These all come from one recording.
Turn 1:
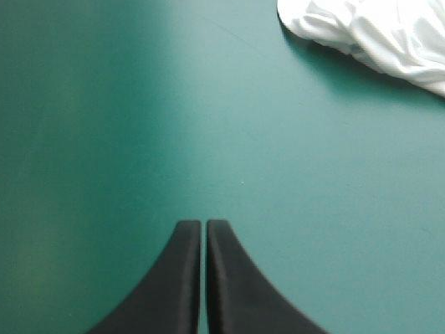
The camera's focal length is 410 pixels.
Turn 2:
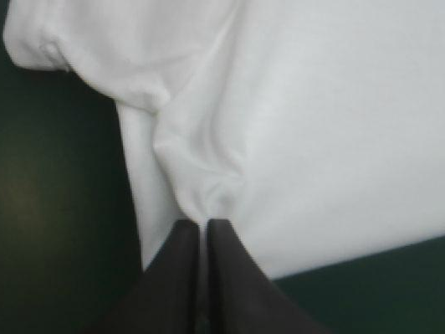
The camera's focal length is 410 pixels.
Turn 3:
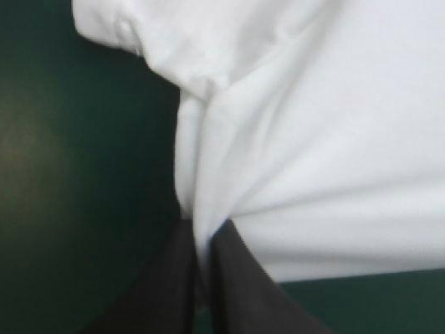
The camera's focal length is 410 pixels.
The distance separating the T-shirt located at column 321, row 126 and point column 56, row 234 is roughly 0.113 meters.
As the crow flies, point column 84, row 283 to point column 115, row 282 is 0.013 meters.
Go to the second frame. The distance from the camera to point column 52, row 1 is 0.145 meters.
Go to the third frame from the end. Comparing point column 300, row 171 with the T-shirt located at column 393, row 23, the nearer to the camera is point column 300, row 171.
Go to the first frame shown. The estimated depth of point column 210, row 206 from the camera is 0.327 meters.
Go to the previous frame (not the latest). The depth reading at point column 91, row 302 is 0.178 meters.
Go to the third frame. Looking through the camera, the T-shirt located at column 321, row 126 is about 0.137 meters away.
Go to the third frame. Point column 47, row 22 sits 0.154 meters from the camera.
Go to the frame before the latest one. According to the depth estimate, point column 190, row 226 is 0.110 meters from the camera.
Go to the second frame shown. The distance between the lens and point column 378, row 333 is 0.188 meters.
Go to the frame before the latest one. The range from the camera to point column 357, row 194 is 0.161 meters.
